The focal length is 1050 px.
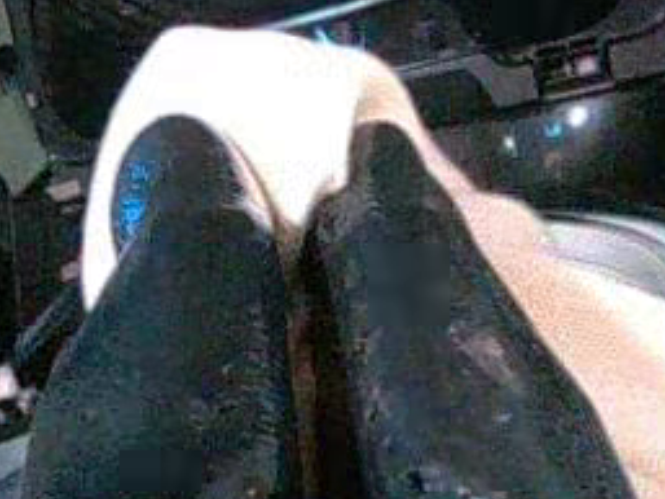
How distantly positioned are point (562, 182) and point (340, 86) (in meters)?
0.654

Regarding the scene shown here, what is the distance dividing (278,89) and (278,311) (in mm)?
31

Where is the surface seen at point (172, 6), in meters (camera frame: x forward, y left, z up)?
(0.772, 0.121, 0.184)

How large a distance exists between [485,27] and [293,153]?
665 mm

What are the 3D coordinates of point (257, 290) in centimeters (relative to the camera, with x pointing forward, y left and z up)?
(7.1, 0.5, -0.3)

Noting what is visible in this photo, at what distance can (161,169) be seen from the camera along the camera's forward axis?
8.6 cm

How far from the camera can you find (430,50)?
0.744 metres

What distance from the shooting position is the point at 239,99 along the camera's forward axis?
0.313 ft

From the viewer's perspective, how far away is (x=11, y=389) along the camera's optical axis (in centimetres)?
20.8

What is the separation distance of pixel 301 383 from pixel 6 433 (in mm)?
134

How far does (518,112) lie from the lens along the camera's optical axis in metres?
0.736

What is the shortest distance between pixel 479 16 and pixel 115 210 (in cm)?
67.2

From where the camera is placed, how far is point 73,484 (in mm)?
60

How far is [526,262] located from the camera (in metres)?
0.109

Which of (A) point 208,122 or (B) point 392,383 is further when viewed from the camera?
(A) point 208,122

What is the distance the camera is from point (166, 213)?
0.257 feet

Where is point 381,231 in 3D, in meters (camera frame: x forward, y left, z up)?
(0.079, -0.003, 0.001)

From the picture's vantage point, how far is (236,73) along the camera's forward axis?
0.098 metres
